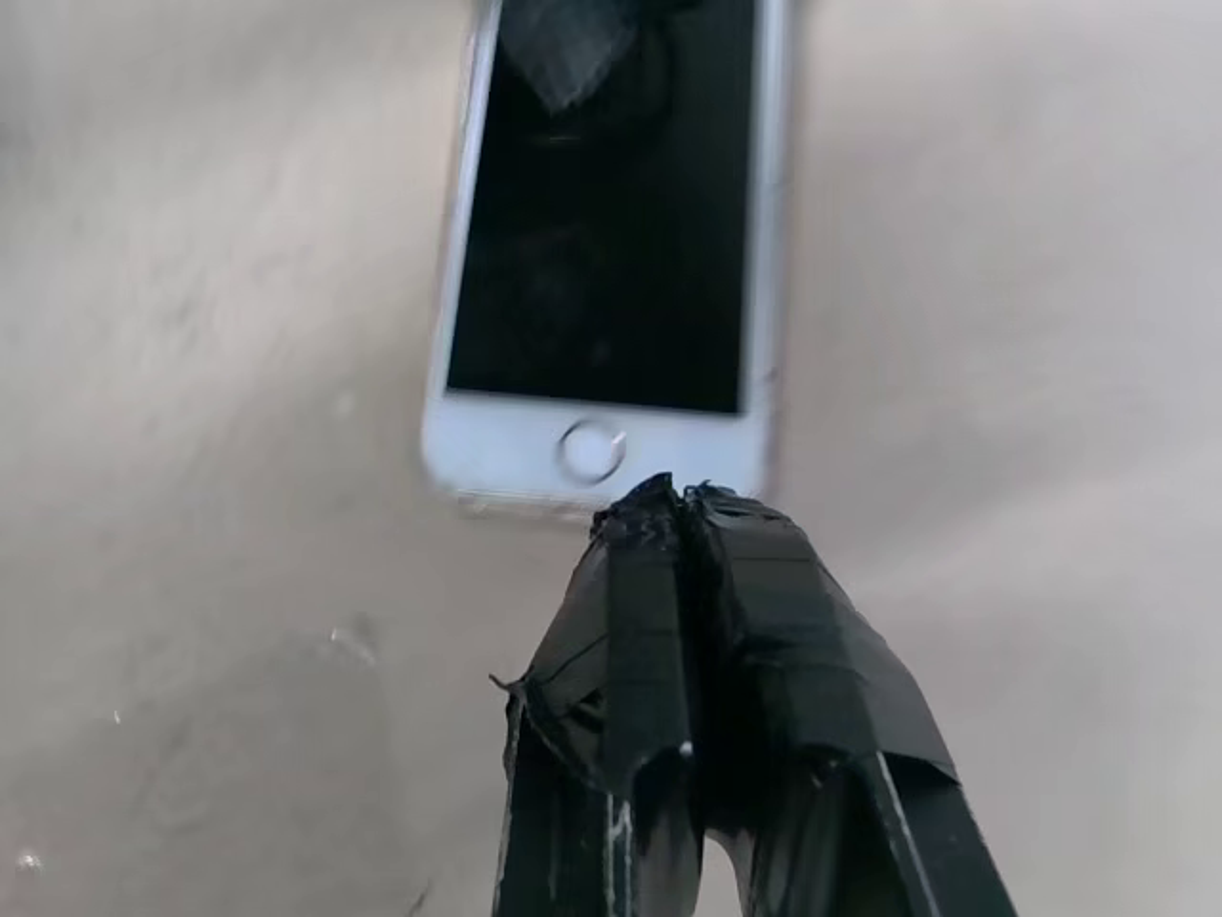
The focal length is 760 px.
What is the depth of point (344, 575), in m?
0.133
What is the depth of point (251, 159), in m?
0.146
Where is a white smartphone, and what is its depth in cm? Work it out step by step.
Pixel: (604, 344)
Edges: (450, 242), (782, 257)
Apparent span = √((782 − 450)² + (257 − 242)²) = 332 px
Real span ≈ 6.1 cm
Depth = focal length × real span / apparent span = 760 × 6.1 / 332 = 14.0 cm
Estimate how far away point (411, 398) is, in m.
0.137
